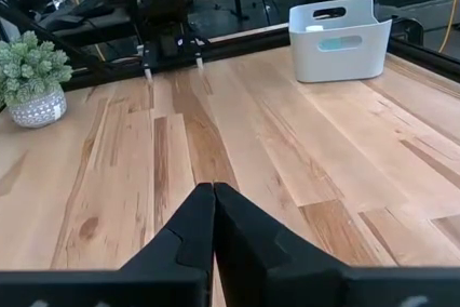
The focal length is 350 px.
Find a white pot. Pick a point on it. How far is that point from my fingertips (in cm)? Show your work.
Where the fingertips would meet: at (217, 196), depth ≈ 10.9 cm
White pot: at (36, 114), depth ≈ 56.3 cm
Ahead = object depth - fingertip depth = 56.3 - 10.9 = 45.4 cm
Right of the fingertips ≈ -24.9 cm
Down from the fingertips ≈ -5.5 cm
Straight-line distance = √(ahead² + right² + down²) = √(45.4² + (-24.9)² + (-5.5)²) = 52.1 cm
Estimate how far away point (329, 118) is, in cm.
44.0
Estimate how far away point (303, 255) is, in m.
0.062
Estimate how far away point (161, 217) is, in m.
0.339
